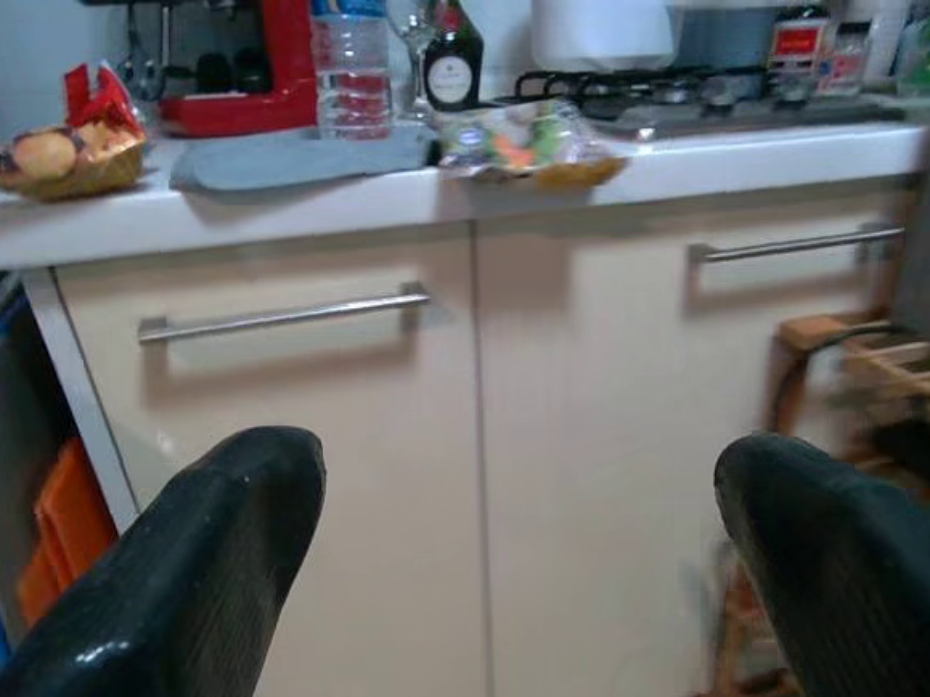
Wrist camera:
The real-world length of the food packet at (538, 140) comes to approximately 105mm.
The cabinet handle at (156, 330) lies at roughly 424mm from the camera.
